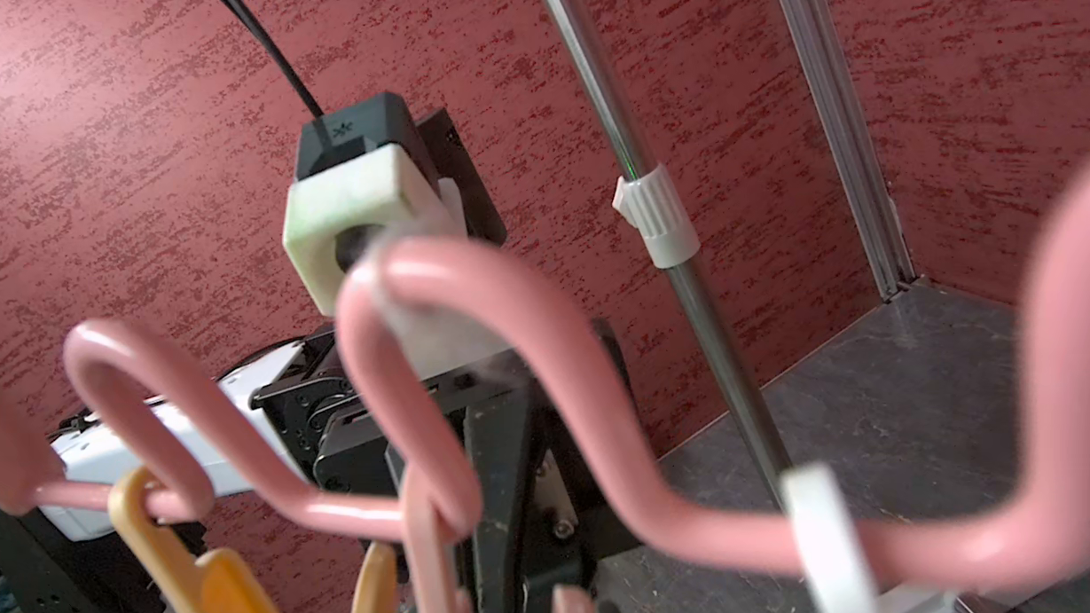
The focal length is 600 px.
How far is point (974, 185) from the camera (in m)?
0.656
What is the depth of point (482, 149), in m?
0.698
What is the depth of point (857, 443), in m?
0.637
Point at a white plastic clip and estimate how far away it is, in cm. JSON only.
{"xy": [648, 203], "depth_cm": 32.1}
